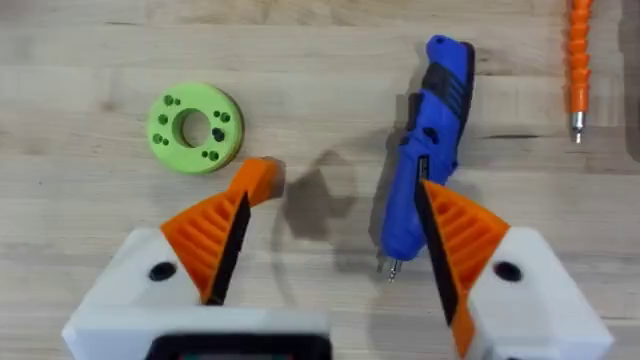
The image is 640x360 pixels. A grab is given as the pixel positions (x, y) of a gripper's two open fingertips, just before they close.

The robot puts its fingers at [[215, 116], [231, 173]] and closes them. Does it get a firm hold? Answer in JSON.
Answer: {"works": false, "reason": "finger_hits_object"}

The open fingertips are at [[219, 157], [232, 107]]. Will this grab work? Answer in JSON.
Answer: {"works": false, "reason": "too_narrow"}

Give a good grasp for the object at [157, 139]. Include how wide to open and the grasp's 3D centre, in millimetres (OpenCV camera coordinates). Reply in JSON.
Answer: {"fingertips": [[186, 182], [197, 133]], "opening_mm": 51, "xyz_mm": [-133, -17, 366]}

